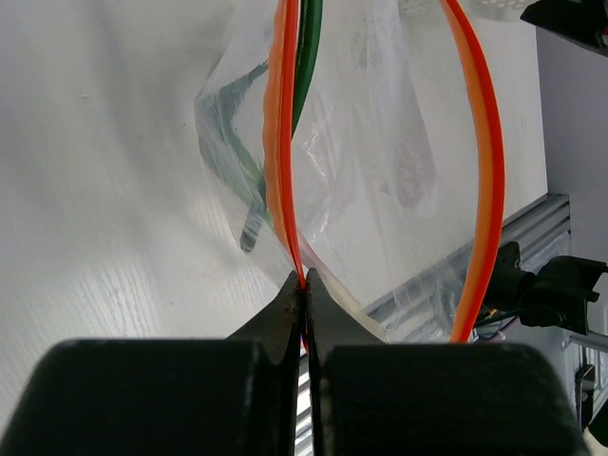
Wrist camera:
What's the depth of the zip-top bag near [380, 142] in this frame (centimeters)? Number only. -> 40.9
Distance from camera to the point at [71, 308]: does it exceed 52 centimetres? Reply YES or NO. -> NO
Quick one: depth of the point at [366, 159] (centimeters)? Number only. -> 39.9
